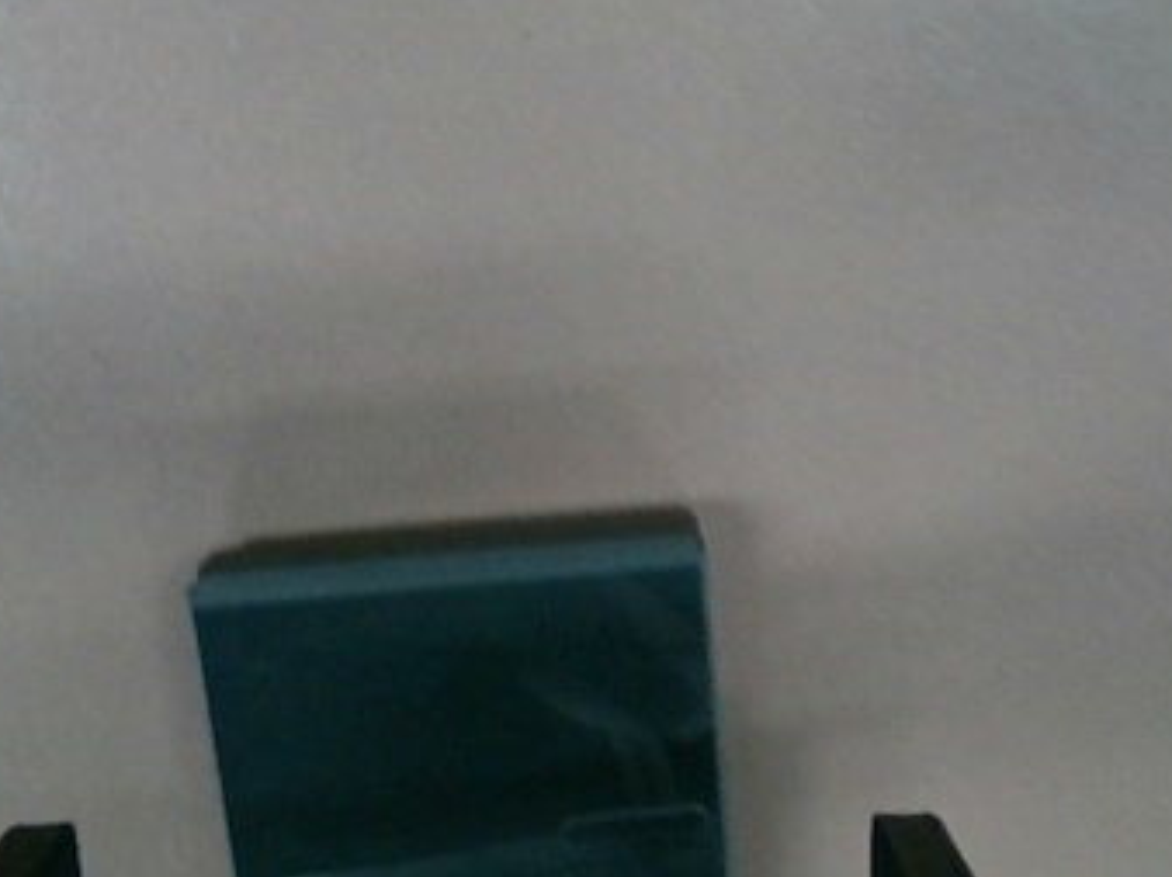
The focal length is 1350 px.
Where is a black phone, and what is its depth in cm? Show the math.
Location: (473, 781)
Opposite edges: (226, 827), (720, 787)
Span in the image = sqrt((720 - 226)^2 + (827 - 787)^2) = 496 px
Physical span: about 6.7 cm
Distance from the camera = focal length * physical span / span in the image = 1350 * 6.7 / 496 = 18.2 cm
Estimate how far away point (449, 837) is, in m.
0.18
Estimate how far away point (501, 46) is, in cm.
18.1
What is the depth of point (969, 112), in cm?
18.1
